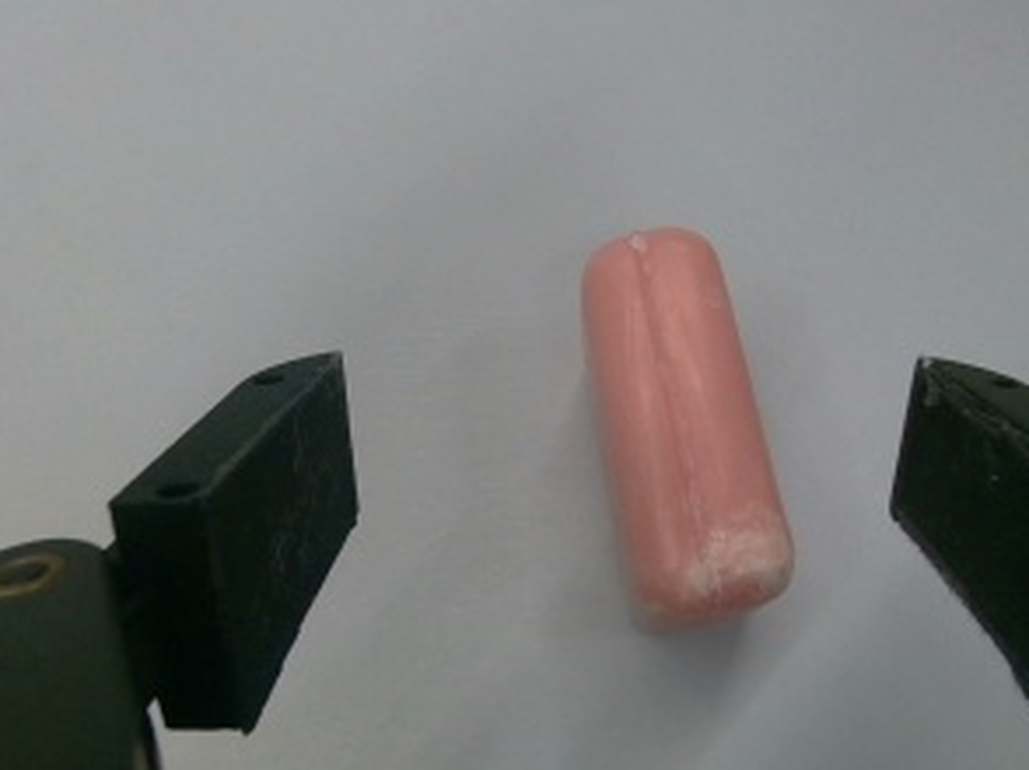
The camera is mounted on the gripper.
Q: For my lab report, what is the width of the pink soap bar?
(A) 2.9 cm
(B) 1.9 cm
A: (A) 2.9 cm
Q: How far does the pink soap bar lie from the point of view of this shot?
(A) 4.3 cm
(B) 13.2 cm
(C) 7.5 cm
(D) 23.1 cm
A: (B) 13.2 cm
Q: how long the pink soap bar in real life
(A) 5.3 cm
(B) 11.3 cm
(C) 7.7 cm
(D) 16.5 cm
A: (C) 7.7 cm
